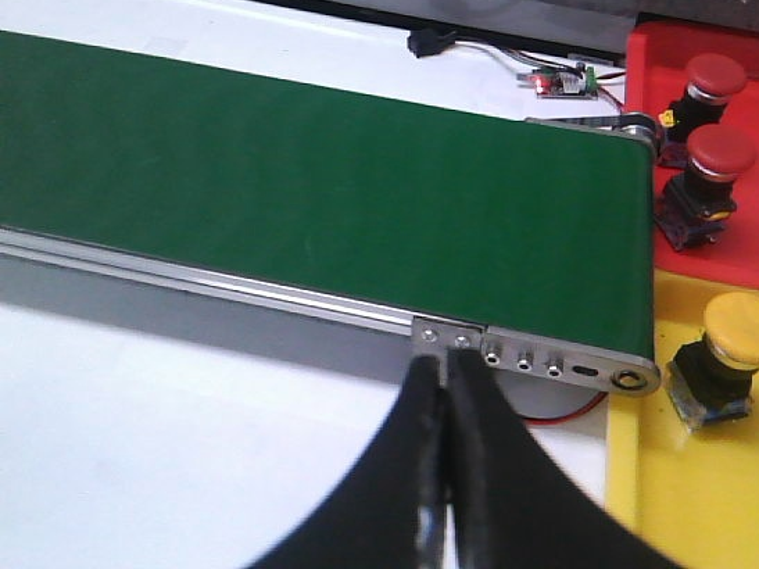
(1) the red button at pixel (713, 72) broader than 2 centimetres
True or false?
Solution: true
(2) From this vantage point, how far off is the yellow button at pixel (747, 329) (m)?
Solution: Maybe 0.306 metres.
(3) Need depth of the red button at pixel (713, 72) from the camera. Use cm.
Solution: I'd say 42.8 centimetres.
